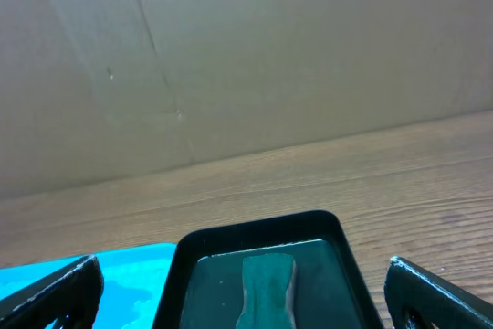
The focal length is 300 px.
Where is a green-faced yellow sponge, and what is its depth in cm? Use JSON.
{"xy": [267, 269], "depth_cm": 30.5}
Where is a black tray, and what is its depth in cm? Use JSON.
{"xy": [201, 302], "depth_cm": 31.3}
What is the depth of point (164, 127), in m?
0.62
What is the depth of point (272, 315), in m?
0.26
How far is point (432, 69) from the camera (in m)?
0.55
